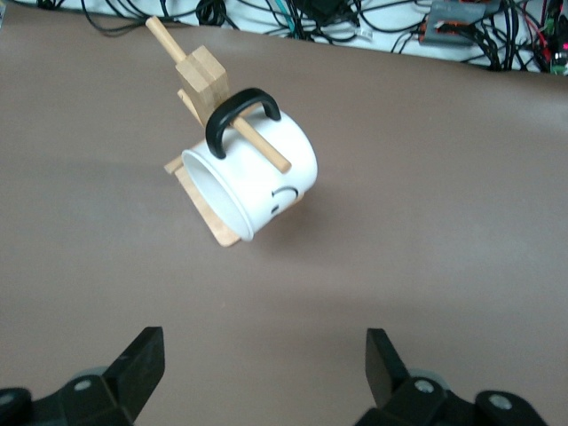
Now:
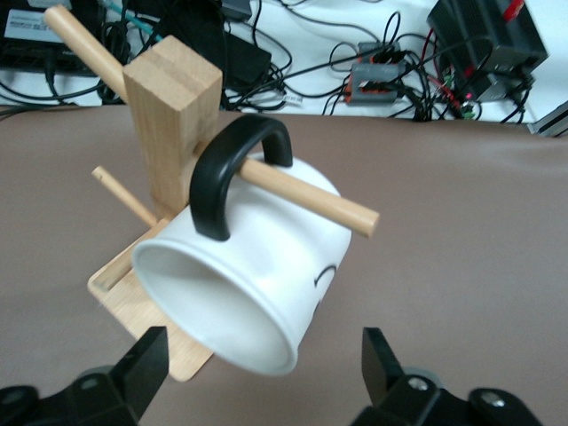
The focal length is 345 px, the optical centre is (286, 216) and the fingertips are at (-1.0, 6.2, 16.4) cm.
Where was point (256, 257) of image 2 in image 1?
[237, 171]
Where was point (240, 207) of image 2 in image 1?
[237, 141]
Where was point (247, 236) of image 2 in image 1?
[235, 159]
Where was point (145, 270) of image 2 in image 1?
[189, 166]
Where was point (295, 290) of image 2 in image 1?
[256, 195]
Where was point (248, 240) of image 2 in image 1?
[235, 161]
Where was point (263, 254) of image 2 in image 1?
[241, 170]
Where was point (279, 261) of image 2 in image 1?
[250, 177]
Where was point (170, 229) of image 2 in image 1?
[198, 148]
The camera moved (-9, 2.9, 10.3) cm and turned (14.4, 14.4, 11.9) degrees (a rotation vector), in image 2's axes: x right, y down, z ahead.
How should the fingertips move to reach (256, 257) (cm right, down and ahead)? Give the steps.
Same point in image 1: (237, 171)
Lens distortion: small
Corrected for the turn = (237, 171) rotated by (-14.4, -14.4, -11.9) degrees = (143, 279)
Disparity in x = 143 - 256 = -113 px
Pixels from centre = 143 - 286 = -143 px
Depth = (focal length * move right - pixels from centre * move ahead) / disparity = (345 * (-9) - (-143) * 10.3) / (-113) = (-3105 - (-1472.9)) / (-113) = -1632.1 / (-113) = 14.4 cm
Right of the camera = (x - centre x) * depth / focal length = (256 - 286) * 14.4 / 345 = -1.3 cm
Down from the camera = (y - centre y) * depth / focal length = (257 - 216) * 14.4 / 345 = 1.7 cm
Offset = (right, down, depth) - fingertips = (-1.3, 1.7, 14.4) - (-1.0, 6.2, 16.4) = (-0.3, -4.5, -2.0) cm
If I closed now, would that point be between the fingertips? no
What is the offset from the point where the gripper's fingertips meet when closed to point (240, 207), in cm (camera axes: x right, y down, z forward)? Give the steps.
Same point in image 1: (237, 141)
Lens distortion: small
Corrected for the turn = (237, 141) rotated by (-14.4, -14.4, -11.9) degrees = (139, 248)
Disparity in x = 139 - 240 = -101 px
Pixels from centre = 139 - 286 = -147 px
Depth = (focal length * move right - pixels from centre * move ahead) / disparity = (345 * (-9) - (-147) * 10.3) / (-101) = (-3105 - (-1514.1)) / (-101) = -1590.9 / (-101) = 15.8 cm
Right of the camera = (x - centre x) * depth / focal length = (240 - 286) * 15.8 / 345 = -2.1 cm
Down from the camera = (y - centre y) * depth / focal length = (207 - 216) * 15.8 / 345 = -0.4 cm
Offset = (right, down, depth) - fingertips = (-2.1, -0.4, 15.8) - (-1.0, 6.2, 16.4) = (-1.1, -6.6, -0.6) cm
If I closed now, would that point be between the fingertips? no
